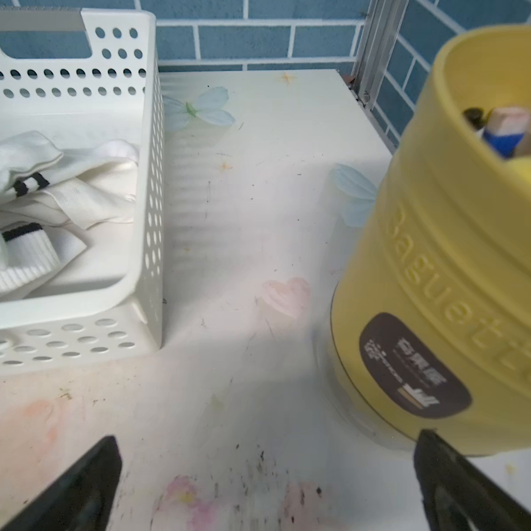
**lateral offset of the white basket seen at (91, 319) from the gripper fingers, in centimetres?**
left 6.9 cm

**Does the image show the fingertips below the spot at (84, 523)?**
no

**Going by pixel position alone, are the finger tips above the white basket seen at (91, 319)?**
no

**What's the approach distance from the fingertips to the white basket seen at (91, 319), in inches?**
~1.5 in

